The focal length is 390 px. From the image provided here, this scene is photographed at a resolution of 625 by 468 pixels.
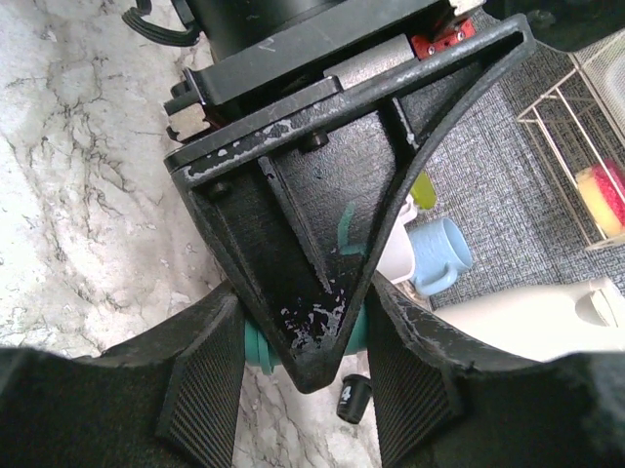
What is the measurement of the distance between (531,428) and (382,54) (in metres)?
0.09

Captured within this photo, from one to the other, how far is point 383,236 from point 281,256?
0.03m

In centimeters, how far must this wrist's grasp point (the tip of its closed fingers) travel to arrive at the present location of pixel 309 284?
3.3

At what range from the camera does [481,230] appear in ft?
2.16

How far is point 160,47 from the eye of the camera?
426mm

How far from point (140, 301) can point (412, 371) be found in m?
0.27

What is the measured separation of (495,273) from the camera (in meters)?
0.64

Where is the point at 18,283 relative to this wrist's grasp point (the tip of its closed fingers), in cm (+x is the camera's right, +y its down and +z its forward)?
(-18.6, 1.2, 9.7)

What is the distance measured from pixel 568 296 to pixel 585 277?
140 mm

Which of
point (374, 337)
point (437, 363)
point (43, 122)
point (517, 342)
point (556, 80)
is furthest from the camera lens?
point (556, 80)

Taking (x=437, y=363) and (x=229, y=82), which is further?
(x=229, y=82)

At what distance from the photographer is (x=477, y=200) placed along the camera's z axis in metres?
0.67

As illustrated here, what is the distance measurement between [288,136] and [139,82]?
1.177 ft

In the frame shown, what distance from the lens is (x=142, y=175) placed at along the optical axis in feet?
1.13

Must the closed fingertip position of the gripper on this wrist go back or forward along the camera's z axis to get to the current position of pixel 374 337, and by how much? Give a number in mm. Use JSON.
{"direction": "back", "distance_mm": 26}

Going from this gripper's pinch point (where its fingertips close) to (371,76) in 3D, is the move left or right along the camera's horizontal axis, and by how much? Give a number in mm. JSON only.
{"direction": "right", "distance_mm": 20}

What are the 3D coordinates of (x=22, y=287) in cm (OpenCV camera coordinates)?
(-18.9, 3.3, 24.6)

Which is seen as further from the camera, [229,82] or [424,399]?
[229,82]

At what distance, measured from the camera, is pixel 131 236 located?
1.029 feet

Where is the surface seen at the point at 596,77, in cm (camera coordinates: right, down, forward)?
(32.3, -18.2, 43.5)

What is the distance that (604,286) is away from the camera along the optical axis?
442mm

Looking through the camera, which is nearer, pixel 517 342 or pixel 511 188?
pixel 517 342

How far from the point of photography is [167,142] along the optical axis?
14.96 inches

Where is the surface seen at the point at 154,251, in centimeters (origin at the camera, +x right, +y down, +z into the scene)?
(-13.5, 1.3, 32.4)

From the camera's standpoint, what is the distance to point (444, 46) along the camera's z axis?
106 millimetres

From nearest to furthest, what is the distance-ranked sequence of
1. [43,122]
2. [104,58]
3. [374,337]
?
[374,337], [43,122], [104,58]

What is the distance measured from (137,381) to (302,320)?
0.07 metres
